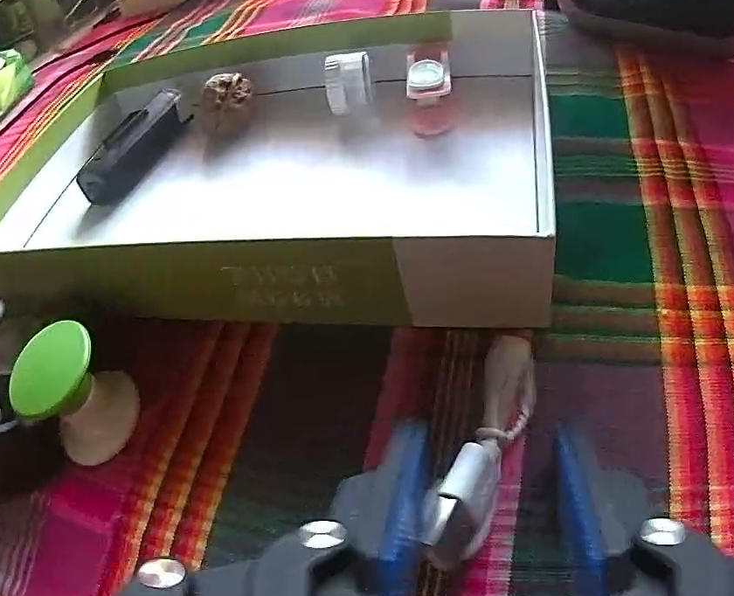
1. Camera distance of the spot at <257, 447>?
14.1 cm
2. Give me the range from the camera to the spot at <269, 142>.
23.2 cm
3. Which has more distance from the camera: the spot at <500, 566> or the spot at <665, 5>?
the spot at <665, 5>
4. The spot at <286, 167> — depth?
21.6 cm
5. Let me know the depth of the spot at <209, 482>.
13.7 cm
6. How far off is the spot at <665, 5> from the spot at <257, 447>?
26.1 cm
